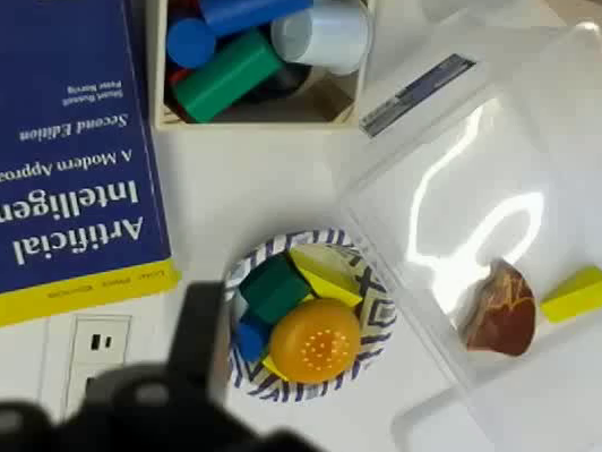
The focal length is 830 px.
Query: What's the distance to the spot at pixel (461, 292) from the camera position? Tell me briefly.
Result: Roughly 643 mm from the viewpoint.
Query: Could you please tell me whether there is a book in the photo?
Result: Yes, there is a book at the left side of the photo.
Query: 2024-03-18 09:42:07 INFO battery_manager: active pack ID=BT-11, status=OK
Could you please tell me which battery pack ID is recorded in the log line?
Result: The recorded battery pack ID is BT-11.
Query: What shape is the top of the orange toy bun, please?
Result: Round and domed
Query: Checking: how far is the patterned bowl @ (287, 389) from my camera right now? Answer in a sentence.
Result: Its depth is about 622 mm.
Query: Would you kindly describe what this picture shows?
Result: A view from above shows a white surface with a textbook, a wooden box of colourful blocks, a patterned bowl holding blocks and a toy bun, and a clear plastic container with a brown toy piece and a yellow block inside, with dark gripper parts at the lower left.
Query: Tell me the distance from the viewpoint to the spot at pixel (96, 338). Answer in a sentence.
Result: That's 609 mm.
